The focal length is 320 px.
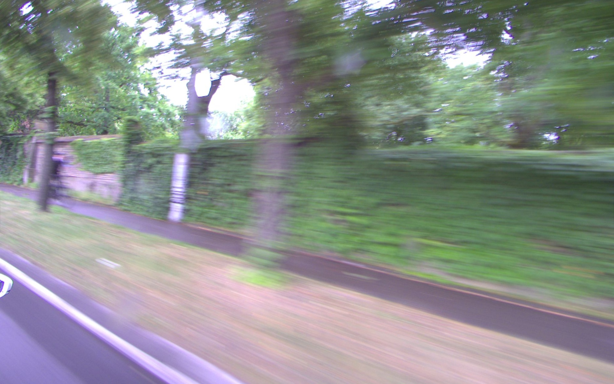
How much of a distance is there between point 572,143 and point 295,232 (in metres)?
5.48

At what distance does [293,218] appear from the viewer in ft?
25.9

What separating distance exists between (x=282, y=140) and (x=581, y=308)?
17.7ft

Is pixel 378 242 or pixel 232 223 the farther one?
pixel 232 223

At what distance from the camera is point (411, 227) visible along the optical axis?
6.46m

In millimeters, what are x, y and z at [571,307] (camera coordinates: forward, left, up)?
(5105, -4257, -1663)

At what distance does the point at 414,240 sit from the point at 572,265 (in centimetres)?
250

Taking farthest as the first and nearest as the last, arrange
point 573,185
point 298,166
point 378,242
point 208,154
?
point 208,154, point 298,166, point 378,242, point 573,185

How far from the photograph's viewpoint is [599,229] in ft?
16.6

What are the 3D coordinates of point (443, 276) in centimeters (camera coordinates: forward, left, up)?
(599, -257, -140)

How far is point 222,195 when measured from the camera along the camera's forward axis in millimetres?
9325

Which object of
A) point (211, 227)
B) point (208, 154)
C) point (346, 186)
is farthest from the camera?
point (208, 154)

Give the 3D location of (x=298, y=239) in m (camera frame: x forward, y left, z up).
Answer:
(7.86, 0.24, -0.92)

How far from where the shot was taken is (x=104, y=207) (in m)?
11.0

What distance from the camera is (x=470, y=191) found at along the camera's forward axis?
5.91 m

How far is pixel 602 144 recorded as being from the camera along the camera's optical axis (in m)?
4.25

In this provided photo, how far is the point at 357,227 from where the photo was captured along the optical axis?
276 inches

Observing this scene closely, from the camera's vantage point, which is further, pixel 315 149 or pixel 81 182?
pixel 81 182

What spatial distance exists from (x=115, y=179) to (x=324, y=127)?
9.08m

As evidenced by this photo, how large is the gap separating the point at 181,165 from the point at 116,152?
4294 millimetres

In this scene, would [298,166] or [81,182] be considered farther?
[81,182]

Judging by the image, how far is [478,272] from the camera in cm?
579

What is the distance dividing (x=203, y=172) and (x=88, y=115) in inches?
1258
